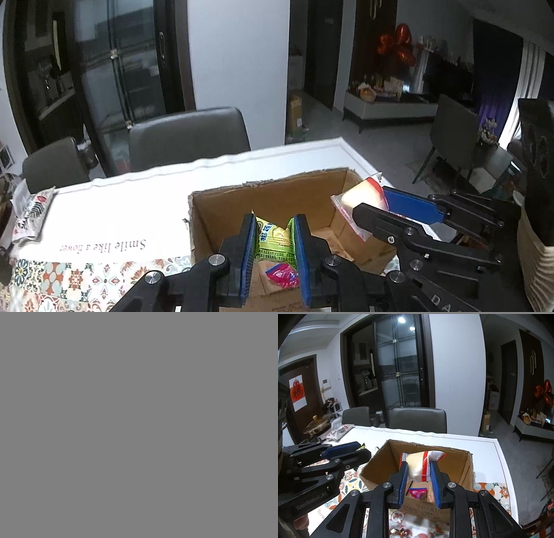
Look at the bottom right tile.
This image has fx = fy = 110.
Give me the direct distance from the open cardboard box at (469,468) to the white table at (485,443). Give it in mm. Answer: 353 millimeters
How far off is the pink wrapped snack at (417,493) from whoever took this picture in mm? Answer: 272 millimeters
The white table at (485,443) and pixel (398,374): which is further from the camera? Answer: pixel (398,374)
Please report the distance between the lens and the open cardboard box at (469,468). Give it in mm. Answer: 215 millimeters
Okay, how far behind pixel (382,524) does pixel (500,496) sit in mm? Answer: 184 millimeters
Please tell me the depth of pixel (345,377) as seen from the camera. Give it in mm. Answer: 1531 millimeters
